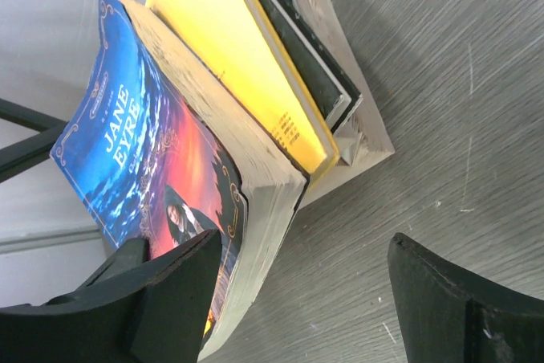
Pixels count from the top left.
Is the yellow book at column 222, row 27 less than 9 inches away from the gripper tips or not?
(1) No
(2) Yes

(2) Yes

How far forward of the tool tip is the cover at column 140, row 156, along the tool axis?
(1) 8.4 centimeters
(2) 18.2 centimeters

(1) 8.4 centimeters

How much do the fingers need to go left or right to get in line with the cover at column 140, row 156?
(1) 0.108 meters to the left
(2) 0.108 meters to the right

(1) 0.108 meters to the left

